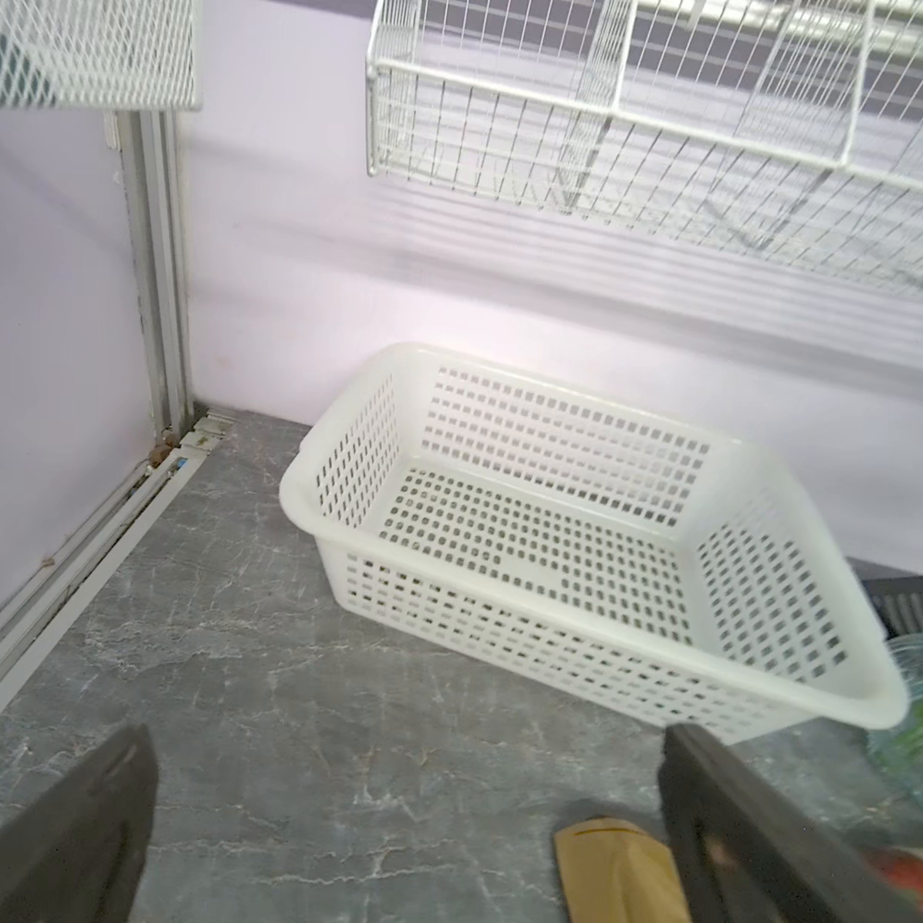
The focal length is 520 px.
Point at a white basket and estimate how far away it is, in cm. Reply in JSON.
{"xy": [561, 532], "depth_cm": 49.0}
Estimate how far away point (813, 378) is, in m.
0.469
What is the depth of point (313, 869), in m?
0.256
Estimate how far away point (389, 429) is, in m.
0.490
